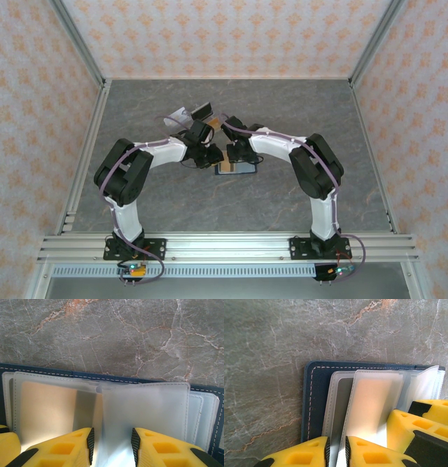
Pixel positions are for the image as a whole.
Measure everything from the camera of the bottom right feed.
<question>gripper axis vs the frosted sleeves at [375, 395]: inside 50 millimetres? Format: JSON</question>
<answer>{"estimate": true}</answer>
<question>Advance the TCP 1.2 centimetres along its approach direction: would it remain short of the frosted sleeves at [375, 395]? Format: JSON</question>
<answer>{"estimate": true}</answer>
